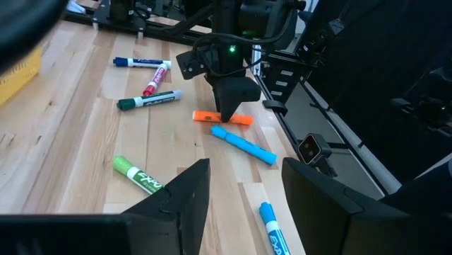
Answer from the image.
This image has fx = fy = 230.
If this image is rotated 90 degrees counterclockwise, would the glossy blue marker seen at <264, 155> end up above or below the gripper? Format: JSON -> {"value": "above"}
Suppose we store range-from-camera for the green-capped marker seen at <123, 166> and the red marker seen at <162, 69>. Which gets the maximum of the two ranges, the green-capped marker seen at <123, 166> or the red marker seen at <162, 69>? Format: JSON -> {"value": "the red marker"}
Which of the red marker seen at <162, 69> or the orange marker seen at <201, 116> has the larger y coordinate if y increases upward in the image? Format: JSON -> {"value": "the red marker"}
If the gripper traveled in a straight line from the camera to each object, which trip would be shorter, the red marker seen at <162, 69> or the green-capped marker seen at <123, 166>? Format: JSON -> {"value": "the green-capped marker"}
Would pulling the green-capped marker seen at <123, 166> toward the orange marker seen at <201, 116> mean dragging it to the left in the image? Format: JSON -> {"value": "no"}
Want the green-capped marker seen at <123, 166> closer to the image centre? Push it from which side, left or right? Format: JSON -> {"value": "left"}
